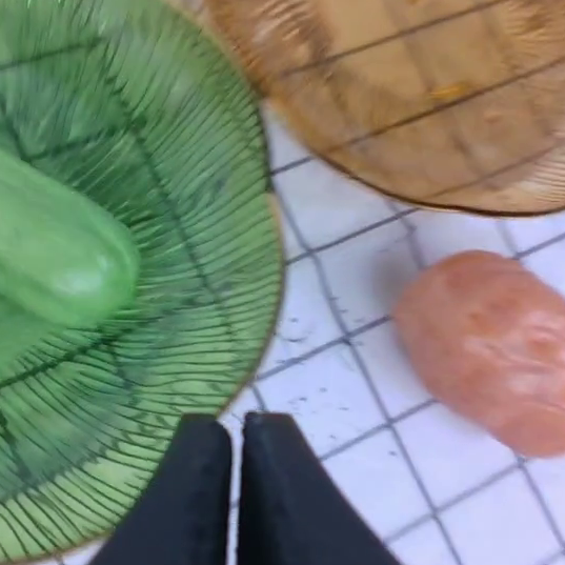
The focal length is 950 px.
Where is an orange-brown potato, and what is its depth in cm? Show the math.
Pixel: (503, 352)
Edge pixels: (458, 414), (553, 288)
Apparent size = √((553 - 458)² + (414 - 288)²) = 158 px
Physical size ≈ 6.1 cm
Depth = focal length · physical size / apparent size = 950 · 6.1 / 158 = 36.7 cm
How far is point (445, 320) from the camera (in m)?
0.363
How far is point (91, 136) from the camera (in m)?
0.388
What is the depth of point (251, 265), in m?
0.364
